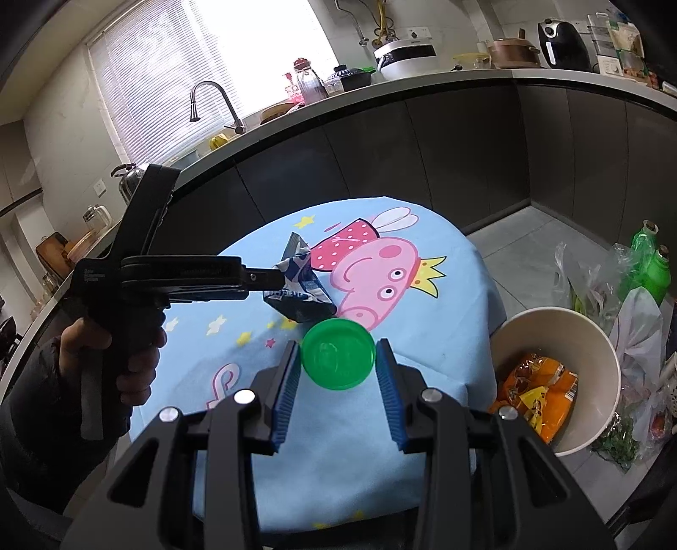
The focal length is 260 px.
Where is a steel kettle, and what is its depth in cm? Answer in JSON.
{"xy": [132, 174], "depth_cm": 93.0}
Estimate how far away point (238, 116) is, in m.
1.11
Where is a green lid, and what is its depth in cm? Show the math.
Location: (337, 350)
Edge pixels: (338, 318), (338, 389)
Size in pixels = 389 − 318 = 71 px
Physical size ≈ 3.6 cm
Depth = focal length × physical size / size in pixels = 260 × 3.6 / 71 = 13.2 cm
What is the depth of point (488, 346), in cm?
18.5
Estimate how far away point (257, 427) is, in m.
0.07
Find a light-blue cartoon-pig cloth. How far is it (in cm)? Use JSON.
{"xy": [339, 466], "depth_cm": 14.5}
